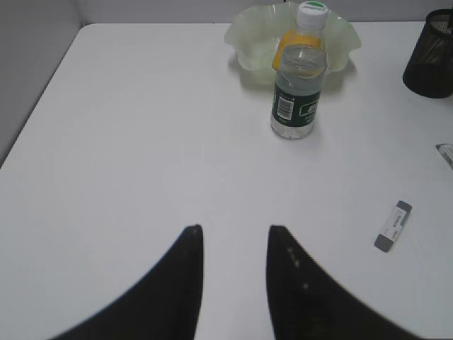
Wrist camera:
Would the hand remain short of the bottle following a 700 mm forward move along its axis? no
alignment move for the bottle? 81 mm to the right and 33 mm up to line up with the bottle.
